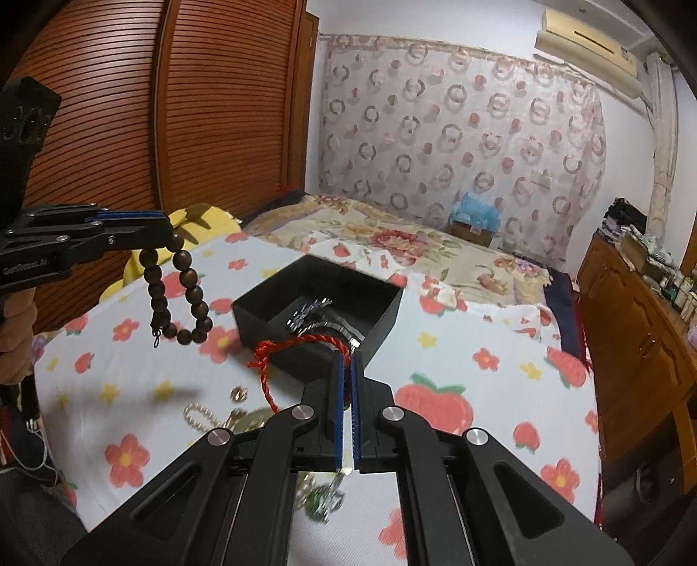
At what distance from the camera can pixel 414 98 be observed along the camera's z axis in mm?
1569

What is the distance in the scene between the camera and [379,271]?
914 millimetres

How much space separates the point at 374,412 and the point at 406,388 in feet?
0.583

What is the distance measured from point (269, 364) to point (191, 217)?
0.630m

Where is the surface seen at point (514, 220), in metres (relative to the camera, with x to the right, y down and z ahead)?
(1.255, -0.554, 1.676)

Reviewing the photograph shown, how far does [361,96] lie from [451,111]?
2.376 ft

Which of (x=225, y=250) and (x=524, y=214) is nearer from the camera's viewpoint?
(x=225, y=250)

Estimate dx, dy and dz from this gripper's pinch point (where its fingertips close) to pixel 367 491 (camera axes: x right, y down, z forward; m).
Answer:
(0.014, 0.113, 0.032)

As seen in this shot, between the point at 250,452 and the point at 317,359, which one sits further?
the point at 317,359

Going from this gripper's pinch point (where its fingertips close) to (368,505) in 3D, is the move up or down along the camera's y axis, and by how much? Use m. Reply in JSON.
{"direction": "down", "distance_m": 0.120}

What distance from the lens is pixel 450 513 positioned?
39mm

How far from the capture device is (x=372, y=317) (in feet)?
1.005

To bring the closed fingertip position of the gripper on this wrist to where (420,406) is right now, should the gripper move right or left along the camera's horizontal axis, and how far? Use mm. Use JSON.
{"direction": "right", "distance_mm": 67}

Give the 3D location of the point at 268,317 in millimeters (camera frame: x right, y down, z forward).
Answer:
(-91, 27, 299)

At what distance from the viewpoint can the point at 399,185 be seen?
1.991 metres

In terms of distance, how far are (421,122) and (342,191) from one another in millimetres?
921

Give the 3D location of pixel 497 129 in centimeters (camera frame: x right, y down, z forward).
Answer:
(107.1, -117.8, 142.7)

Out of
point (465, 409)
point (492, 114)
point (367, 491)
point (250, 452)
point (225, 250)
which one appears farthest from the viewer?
point (492, 114)

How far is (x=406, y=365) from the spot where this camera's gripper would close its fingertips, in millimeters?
156

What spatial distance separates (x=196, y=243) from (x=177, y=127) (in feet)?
1.537

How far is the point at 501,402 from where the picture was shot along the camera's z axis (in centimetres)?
22.8

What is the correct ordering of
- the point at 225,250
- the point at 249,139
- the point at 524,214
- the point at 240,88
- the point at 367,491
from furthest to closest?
the point at 524,214 → the point at 249,139 → the point at 240,88 → the point at 225,250 → the point at 367,491

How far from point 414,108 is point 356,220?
114.4 centimetres

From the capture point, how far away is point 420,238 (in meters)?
1.243

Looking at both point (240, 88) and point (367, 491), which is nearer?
point (367, 491)

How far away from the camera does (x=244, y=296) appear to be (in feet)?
0.828

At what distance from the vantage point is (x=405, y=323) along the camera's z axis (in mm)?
322
